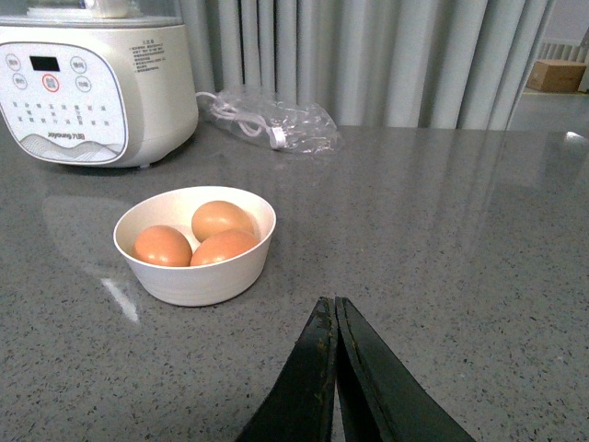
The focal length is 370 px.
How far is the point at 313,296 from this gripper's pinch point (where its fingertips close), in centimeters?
18.0

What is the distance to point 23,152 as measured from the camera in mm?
515

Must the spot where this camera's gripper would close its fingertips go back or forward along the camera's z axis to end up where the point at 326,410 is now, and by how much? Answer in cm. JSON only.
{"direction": "back", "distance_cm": 3.2}

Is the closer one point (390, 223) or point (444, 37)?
point (390, 223)

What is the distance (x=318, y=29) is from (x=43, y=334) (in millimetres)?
580

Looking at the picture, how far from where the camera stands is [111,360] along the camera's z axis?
0.737 ft

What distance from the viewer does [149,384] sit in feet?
0.695

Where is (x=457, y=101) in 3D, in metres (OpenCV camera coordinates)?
(0.295, -0.224, 0.659)

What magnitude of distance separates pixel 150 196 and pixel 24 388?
23.9 centimetres

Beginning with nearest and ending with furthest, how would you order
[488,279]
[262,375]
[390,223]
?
[262,375] → [488,279] → [390,223]

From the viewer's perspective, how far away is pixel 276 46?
0.624m

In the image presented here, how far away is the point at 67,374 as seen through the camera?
21.6 centimetres

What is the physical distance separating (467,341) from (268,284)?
14.7 centimetres

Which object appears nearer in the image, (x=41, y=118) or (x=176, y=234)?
(x=176, y=234)

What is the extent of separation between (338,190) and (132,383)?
301mm

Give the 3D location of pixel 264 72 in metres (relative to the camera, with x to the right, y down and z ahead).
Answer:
(-0.054, -0.269, 0.640)

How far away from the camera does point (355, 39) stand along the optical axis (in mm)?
609

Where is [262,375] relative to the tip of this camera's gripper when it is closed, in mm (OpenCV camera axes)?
(-27, 67, 119)

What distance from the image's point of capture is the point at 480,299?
279 mm

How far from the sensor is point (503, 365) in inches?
8.99

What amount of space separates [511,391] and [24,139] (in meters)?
0.529

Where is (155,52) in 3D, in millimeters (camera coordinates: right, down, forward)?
(-159, -196, 413)

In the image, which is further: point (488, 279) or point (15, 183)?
point (15, 183)

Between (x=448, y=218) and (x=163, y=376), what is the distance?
0.308m

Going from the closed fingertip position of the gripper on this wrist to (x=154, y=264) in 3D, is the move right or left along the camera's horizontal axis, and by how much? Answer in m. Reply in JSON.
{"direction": "left", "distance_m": 0.097}

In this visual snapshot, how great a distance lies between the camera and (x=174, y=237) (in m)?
0.269

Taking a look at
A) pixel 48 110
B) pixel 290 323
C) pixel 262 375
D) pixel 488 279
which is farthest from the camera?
pixel 48 110
